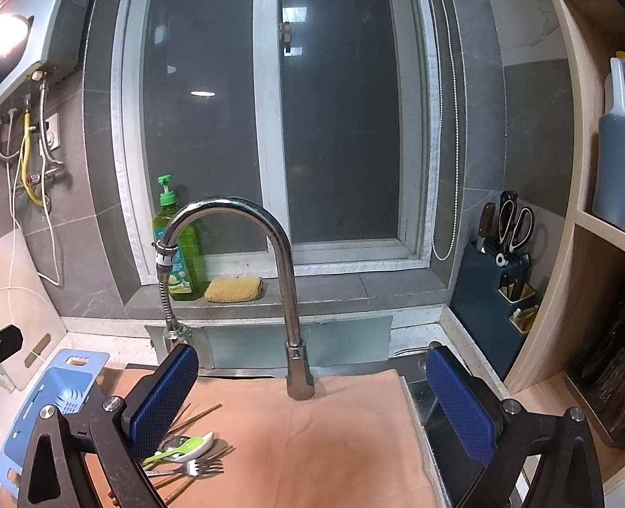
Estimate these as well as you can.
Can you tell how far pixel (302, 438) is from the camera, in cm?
Close to 31.9 centimeters.
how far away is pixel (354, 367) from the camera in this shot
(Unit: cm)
Around 48.4 centimeters.
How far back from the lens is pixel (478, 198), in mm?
About 491 millimeters from the camera.
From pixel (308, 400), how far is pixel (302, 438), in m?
About 0.074 meters, straight-line.
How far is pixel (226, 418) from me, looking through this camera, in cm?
The camera is 35.0 centimeters from pixel (226, 418).
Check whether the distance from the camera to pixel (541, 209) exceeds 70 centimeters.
no
